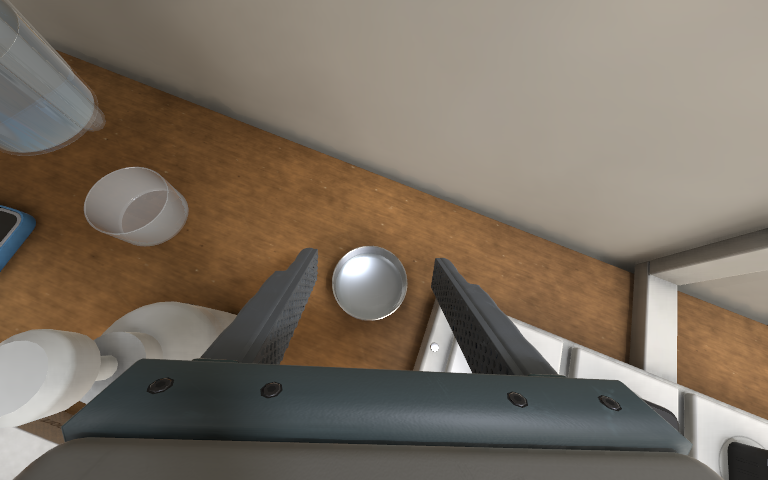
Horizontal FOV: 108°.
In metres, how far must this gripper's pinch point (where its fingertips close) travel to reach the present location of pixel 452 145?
0.124

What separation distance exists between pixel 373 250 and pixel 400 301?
52 mm

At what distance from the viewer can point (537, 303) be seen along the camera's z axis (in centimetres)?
27.1

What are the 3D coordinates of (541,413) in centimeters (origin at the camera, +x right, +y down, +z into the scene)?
(3.7, 4.0, 6.6)

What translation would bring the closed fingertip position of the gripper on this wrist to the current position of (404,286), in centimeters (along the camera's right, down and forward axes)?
(2.4, 2.0, 4.0)

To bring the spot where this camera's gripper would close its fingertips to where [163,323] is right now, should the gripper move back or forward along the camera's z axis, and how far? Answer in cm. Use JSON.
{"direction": "back", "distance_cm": 5.8}

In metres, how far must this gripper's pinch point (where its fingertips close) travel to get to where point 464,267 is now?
0.109

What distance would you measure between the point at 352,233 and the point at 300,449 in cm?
23.0

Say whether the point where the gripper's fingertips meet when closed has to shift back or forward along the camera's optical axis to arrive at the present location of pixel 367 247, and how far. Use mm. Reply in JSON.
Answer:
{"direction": "forward", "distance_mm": 45}

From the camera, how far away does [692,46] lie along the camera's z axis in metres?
0.131

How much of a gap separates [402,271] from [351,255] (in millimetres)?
48

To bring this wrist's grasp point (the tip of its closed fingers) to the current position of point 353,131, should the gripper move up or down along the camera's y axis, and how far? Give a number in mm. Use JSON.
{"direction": "up", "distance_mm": 125}

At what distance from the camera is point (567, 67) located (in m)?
0.157

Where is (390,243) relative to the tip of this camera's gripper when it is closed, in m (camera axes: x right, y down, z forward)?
(0.012, -0.017, 0.070)

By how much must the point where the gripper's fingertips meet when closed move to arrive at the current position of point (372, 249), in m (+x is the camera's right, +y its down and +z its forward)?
(-0.005, -0.012, 0.049)

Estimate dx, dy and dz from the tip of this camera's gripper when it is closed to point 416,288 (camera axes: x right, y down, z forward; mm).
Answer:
(36, 24, 57)

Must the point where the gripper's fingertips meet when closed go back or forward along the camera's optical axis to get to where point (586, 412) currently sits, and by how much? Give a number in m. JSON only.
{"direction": "back", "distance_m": 0.140}

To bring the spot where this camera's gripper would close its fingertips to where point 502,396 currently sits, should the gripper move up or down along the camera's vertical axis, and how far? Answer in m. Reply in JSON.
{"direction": "down", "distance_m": 0.018}

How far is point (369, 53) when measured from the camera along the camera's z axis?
0.635 feet

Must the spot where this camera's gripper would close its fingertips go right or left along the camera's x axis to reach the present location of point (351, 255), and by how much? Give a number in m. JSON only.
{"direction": "left", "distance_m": 0.024}
